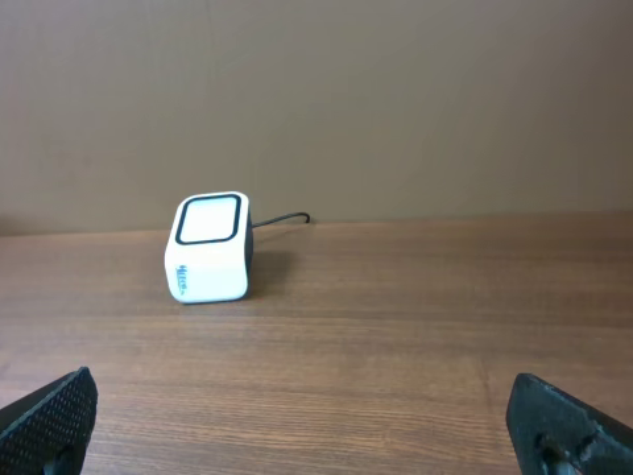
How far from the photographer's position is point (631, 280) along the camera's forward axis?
43.4 cm

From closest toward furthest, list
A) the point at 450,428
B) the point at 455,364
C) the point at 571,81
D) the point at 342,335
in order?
1. the point at 450,428
2. the point at 455,364
3. the point at 342,335
4. the point at 571,81

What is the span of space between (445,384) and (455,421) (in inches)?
1.38

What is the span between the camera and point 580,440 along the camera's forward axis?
7.2 cm

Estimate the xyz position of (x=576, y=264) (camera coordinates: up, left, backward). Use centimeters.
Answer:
(-2.9, -28.2, -47.1)

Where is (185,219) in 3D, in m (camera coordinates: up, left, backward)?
(0.021, 0.155, -0.499)

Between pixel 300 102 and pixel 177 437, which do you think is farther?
pixel 300 102

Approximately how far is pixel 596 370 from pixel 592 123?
33.4 centimetres

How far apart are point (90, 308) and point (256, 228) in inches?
9.88

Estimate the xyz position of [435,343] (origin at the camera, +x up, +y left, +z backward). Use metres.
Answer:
(-0.093, -0.105, -0.380)

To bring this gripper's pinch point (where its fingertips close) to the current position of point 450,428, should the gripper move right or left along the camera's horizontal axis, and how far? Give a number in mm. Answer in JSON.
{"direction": "right", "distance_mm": 96}

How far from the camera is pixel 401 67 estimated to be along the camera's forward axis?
52.8 cm

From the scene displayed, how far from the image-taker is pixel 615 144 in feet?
1.77

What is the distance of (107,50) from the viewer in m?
0.56

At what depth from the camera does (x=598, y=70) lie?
1.649 feet

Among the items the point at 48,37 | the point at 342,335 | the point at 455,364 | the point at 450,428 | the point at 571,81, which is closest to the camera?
the point at 450,428

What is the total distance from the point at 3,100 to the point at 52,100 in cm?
8.3

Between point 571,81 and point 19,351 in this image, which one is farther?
point 571,81

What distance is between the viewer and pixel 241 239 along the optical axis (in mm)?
465

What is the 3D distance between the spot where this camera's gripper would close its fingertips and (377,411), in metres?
0.25

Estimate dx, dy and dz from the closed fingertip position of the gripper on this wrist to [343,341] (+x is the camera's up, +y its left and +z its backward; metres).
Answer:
(-0.061, -0.028, -0.300)

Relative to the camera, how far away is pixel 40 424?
0.241 feet

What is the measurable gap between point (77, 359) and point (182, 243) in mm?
154

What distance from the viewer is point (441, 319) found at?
409 mm

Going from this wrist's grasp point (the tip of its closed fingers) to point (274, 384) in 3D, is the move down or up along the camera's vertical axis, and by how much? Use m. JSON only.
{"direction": "down", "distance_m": 0.087}

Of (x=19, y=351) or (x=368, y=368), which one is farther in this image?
(x=19, y=351)

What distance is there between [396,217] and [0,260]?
604 mm
